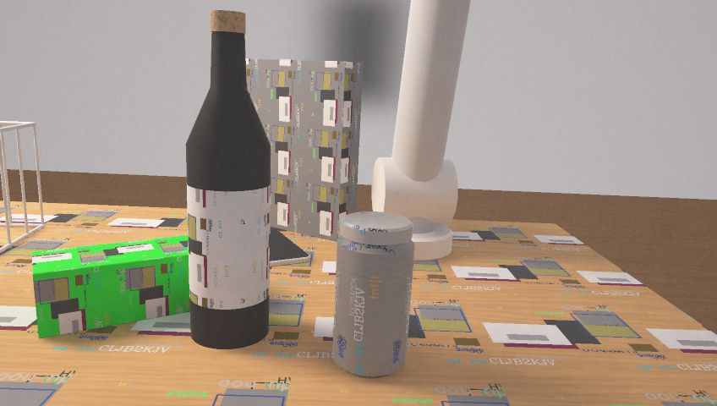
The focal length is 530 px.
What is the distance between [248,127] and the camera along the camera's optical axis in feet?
1.52

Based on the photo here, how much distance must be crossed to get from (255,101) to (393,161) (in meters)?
0.27

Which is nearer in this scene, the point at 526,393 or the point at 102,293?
the point at 526,393

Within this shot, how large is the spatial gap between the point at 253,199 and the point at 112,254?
0.18 metres

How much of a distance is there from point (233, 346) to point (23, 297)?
268 millimetres

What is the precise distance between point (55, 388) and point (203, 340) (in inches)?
4.82

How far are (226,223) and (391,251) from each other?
14.9 cm

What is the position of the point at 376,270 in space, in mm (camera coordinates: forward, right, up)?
(427, 15, -54)

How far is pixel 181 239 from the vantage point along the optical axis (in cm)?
59.8

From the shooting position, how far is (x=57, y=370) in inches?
17.47

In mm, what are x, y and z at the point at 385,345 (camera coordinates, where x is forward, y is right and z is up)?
(444, 22, -120)

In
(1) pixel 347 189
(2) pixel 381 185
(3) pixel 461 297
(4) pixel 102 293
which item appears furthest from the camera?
(1) pixel 347 189

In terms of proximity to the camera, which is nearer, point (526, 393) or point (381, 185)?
point (526, 393)

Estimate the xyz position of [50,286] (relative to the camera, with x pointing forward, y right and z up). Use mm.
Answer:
(489, -285, -77)

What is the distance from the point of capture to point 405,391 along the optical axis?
1.441 feet

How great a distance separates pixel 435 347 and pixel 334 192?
0.36m

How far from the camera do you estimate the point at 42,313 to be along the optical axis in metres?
0.49

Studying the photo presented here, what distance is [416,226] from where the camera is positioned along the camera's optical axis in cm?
77.1

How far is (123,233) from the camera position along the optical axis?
2.710ft

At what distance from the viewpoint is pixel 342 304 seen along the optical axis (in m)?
0.45

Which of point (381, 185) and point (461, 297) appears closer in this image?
point (461, 297)

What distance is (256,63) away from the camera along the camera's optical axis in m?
0.86

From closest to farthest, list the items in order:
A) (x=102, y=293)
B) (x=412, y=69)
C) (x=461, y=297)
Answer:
(x=102, y=293) < (x=461, y=297) < (x=412, y=69)
